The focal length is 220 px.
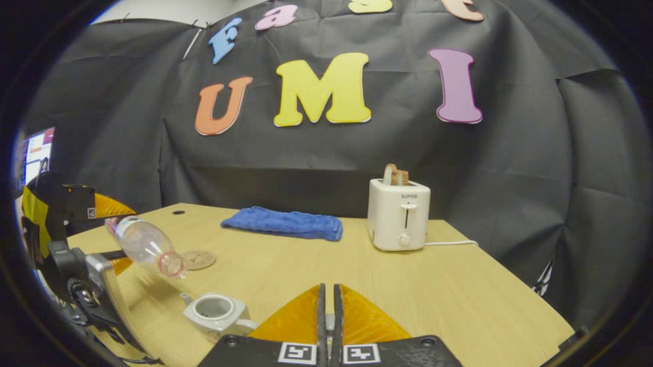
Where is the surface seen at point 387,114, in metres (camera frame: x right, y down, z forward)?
(0.188, -0.244, 0.611)

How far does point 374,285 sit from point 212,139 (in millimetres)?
869

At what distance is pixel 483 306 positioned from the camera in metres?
0.198

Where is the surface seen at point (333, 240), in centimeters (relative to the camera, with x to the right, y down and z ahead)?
(1.7, 16.3, 52.4)

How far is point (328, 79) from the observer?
2.193 feet

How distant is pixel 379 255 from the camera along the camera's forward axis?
0.432 metres

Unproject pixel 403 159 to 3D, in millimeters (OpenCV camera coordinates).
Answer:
(236, -84, 617)

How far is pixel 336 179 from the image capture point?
0.690 m

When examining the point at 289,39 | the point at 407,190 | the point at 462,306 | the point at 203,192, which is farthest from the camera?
the point at 203,192

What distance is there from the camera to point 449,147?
0.558 meters

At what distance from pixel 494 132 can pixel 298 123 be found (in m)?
0.656

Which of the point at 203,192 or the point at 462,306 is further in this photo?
the point at 203,192

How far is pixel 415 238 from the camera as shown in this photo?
1.410 ft

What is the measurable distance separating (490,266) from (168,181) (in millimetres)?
1307

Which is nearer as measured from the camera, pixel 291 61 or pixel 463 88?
pixel 463 88

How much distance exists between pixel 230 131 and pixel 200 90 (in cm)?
39.5

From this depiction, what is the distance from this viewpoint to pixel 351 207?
2.279 feet

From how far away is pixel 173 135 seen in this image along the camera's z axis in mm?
853

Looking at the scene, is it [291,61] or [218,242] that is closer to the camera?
[218,242]

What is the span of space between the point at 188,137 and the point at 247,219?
60.8cm

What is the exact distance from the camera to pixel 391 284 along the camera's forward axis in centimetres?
30.8

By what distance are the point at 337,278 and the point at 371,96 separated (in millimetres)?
597

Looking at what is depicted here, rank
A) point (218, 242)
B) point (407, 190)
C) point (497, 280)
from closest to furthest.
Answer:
1. point (497, 280)
2. point (407, 190)
3. point (218, 242)
